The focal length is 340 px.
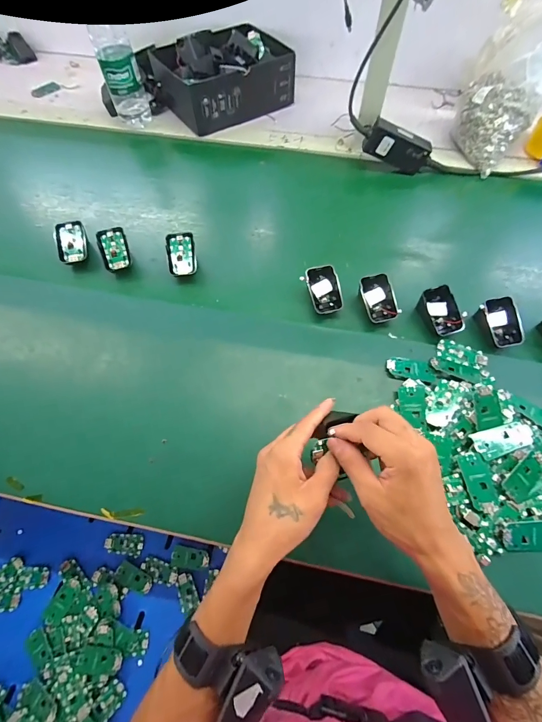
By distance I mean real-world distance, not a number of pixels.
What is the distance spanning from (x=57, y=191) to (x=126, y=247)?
0.734 feet

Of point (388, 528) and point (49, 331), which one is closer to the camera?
point (388, 528)

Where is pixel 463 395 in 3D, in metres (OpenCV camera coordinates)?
(0.240, 0.043, 0.426)

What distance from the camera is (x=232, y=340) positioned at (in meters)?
0.49

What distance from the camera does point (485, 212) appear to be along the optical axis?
0.67m

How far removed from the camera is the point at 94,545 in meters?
0.58

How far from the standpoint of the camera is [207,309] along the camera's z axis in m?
0.52

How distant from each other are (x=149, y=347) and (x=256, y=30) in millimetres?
755

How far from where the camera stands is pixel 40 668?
510 mm

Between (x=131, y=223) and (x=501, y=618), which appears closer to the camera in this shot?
(x=501, y=618)

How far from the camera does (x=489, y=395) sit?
0.41 meters

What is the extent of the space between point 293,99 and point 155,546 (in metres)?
0.94

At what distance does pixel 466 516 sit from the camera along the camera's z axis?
38.2 centimetres

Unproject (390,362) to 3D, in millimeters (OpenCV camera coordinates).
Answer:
(161, 3, 459)

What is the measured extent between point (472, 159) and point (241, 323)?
54.9 cm

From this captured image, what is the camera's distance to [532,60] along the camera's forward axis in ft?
1.63

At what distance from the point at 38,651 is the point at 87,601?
87mm

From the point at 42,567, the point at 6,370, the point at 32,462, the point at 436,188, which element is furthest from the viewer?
the point at 436,188

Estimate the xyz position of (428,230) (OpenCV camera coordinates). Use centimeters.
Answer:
(30.0, -24.9, 64.8)

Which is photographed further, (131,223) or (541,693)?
(131,223)

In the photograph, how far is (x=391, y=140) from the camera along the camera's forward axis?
0.60m

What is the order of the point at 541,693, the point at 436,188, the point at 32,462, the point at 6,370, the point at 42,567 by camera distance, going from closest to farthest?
the point at 541,693
the point at 32,462
the point at 6,370
the point at 42,567
the point at 436,188

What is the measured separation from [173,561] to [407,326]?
0.53 meters
